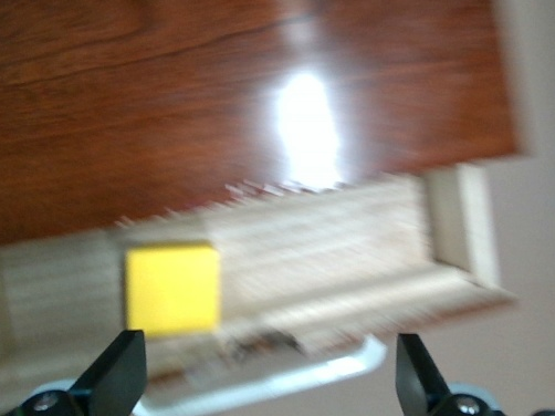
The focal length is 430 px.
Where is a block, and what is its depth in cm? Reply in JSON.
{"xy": [173, 288], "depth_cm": 26.4}
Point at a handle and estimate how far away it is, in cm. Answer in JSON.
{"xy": [279, 377], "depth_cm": 28.1}
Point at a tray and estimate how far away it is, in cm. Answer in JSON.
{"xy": [312, 241], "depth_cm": 31.6}
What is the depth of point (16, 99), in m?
0.199
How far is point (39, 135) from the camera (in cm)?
20.1
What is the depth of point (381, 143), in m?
0.237
